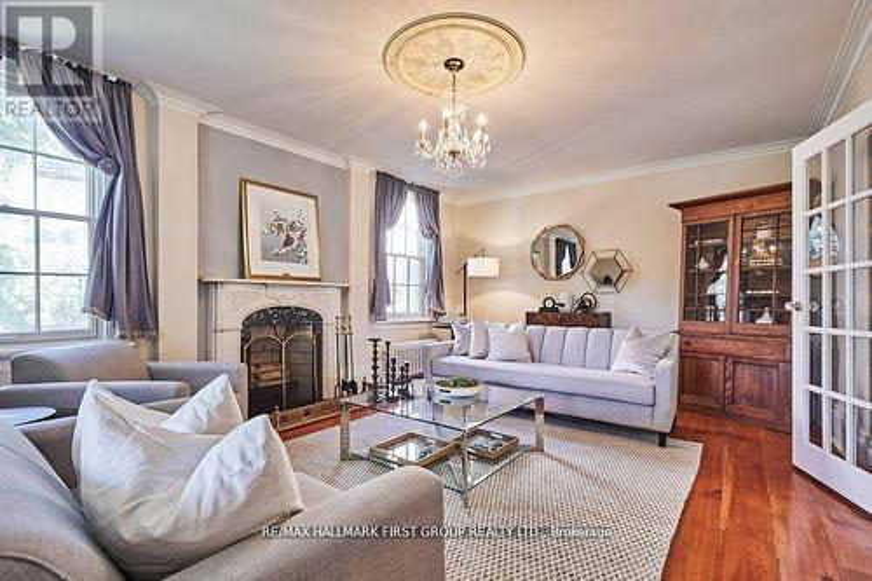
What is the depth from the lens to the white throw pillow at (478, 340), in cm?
427.3
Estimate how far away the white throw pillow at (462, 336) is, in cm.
445.3
